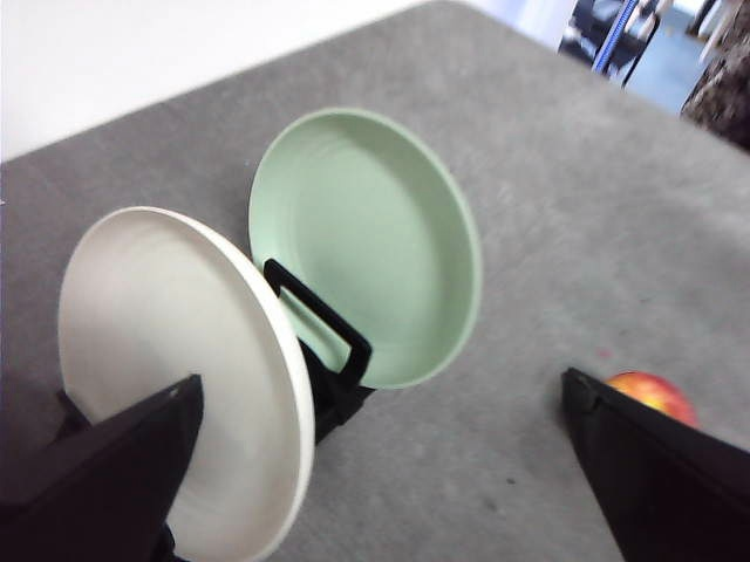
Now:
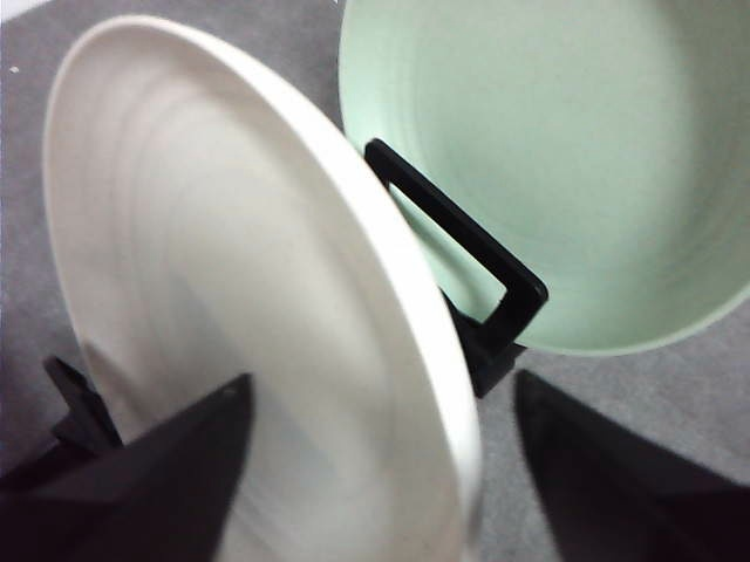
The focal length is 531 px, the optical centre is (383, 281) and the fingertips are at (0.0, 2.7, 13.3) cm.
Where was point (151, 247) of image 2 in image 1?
[129, 322]
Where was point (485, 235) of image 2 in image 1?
[336, 316]
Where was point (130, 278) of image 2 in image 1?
[109, 344]
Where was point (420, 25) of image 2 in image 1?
[298, 192]
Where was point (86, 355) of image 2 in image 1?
[70, 395]
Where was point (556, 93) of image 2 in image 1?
[371, 234]
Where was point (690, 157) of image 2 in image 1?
[436, 270]
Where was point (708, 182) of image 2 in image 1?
[445, 284]
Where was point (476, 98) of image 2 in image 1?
[331, 236]
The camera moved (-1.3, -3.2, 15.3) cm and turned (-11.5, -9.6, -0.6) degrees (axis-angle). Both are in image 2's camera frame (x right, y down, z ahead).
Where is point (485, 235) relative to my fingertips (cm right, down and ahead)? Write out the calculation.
In image 1: (336, 316)
Lens distortion: small
With the camera's turn undone = (336, 316) rotated by (11.5, 9.6, 0.6) degrees = (426, 209)
Disparity in x = 426 − 485 = -59 px
Pixels from centre = 426 − 383 = 43 px
Depth = (focal length × move right − pixels from centre × move ahead) / disparity = (531 × (-1.3) − 43 × 15.3) / (-59) = (-690.3 − 657.9) / (-59) = -1348.2 / (-59) = 22.9 cm
Right of the camera = (x − centre x) × depth / focal length = (485 − 383) × 22.9 / 531 = 4.4 cm
Down from the camera = (y − centre y) × depth / focal length = (235 − 281) × 22.9 / 531 = -2.0 cm
From the fingertips = (right, down, depth) − fingertips = (4.4, -2.0, 22.9) − (0.0, 2.7, 13.3) = (4.4, -4.7, 9.6) cm
Between the fingers? no
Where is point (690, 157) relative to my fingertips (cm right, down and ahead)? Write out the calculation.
In image 1: (436, 270)
Lens distortion: small
With the camera's turn undone = (436, 270) rotated by (11.5, 9.6, 0.6) degrees = (532, 160)
Disparity in x = 532 − 690 = -158 px
Pixels from centre = 532 − 383 = 149 px
Depth = (focal length × move right − pixels from centre × move ahead) / disparity = (531 × (-1.3) − 149 × 15.3) / (-158) = (-690.3 − 2279.7) / (-158) = -2970 / (-158) = 18.8 cm
Right of the camera = (x − centre x) × depth / focal length = (690 − 383) × 18.8 / 531 = 10.9 cm
Down from the camera = (y − centre y) × depth / focal length = (157 − 281) × 18.8 / 531 = -4.4 cm
From the fingertips = (right, down, depth) − fingertips = (10.9, -4.4, 18.8) − (0.0, 2.7, 13.3) = (10.9, -7.1, 5.5) cm
Between the fingers? no
